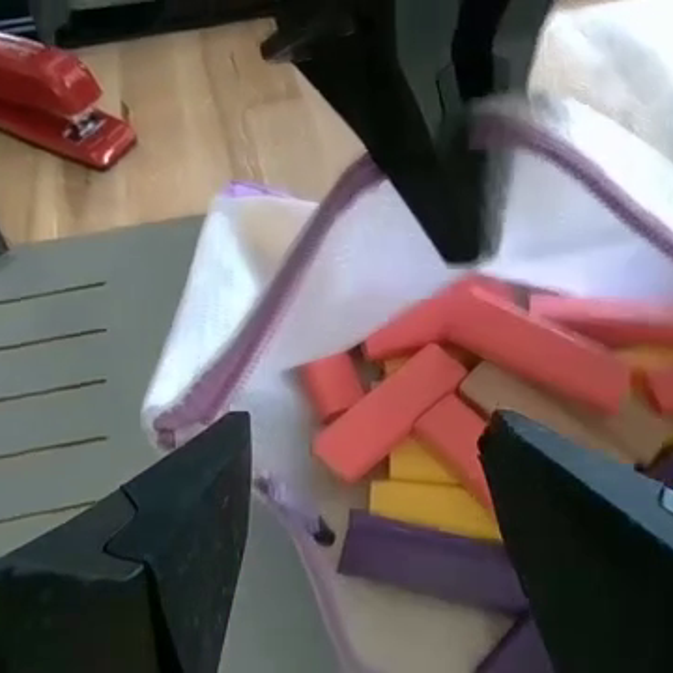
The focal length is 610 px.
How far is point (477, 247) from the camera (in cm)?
16.4
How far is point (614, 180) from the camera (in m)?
0.129
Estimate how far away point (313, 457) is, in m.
0.269
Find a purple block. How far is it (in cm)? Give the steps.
Location: (438, 563)
Opposite edges: (429, 596), (444, 534)
Size in pixels = sqrt((444 - 429)^2 + (596 - 534)^2) = 64 px
Actual size ≈ 2.5 cm
Distance from the camera = focal length * actual size / size in pixels = 610 * 2.5 / 64 = 23.8 cm
